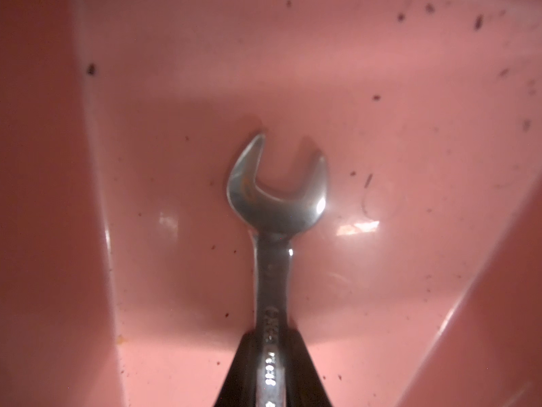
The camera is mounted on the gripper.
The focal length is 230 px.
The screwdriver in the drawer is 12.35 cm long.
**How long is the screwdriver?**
12.35 cm

**Between the wrench at pixel <276, 217> and the storage box at pixel <409, 158>, how far is it in m? Return JSON.**
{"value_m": 0.041}

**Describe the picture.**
A shiny metal open-end wrench lies on a glossy pink surface with dark specks, with dark gripper fingers at the bottom edge.

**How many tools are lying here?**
There is one tool.

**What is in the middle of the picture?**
It is a silver open-end wrench.

**Say the depth of the point at <316, 309>. Report lengths in m. Return JSON.**
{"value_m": 0.089}

**How far from the point at <316, 309> is the point at <89, 278> in m? Return JSON.**
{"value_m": 0.082}

